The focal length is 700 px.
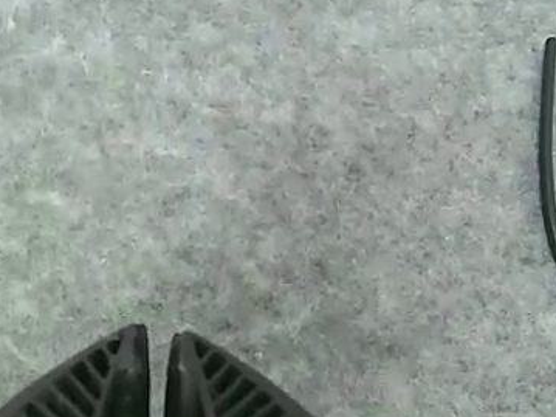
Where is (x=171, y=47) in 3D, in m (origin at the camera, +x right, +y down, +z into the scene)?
(-0.032, -0.049, 0.213)

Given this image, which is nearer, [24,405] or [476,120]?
[24,405]

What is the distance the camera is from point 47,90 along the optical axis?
7.78 inches

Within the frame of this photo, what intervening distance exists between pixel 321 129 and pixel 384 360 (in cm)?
7.0

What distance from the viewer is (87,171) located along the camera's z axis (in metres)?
0.193

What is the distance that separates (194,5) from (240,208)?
6.8cm

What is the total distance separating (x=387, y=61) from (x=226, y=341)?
0.345ft

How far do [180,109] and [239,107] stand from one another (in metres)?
0.018

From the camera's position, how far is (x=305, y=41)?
226mm

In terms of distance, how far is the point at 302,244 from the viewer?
0.203 metres

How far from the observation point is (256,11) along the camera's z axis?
0.739 feet

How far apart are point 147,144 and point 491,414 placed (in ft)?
0.400

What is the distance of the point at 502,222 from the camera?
22.4 cm

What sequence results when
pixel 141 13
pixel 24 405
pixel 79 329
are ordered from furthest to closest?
pixel 141 13, pixel 79 329, pixel 24 405

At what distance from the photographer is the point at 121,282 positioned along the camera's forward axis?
185 millimetres

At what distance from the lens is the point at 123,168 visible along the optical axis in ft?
0.644

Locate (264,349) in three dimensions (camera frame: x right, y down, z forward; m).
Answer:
(-0.004, 0.038, 0.190)

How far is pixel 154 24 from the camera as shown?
0.703 feet

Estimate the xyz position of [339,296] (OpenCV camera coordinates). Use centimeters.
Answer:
(1.7, 2.5, 20.1)

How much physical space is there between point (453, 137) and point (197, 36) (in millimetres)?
85

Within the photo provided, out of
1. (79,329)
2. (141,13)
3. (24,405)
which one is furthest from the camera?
(141,13)

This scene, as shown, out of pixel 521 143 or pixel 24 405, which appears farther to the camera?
pixel 521 143
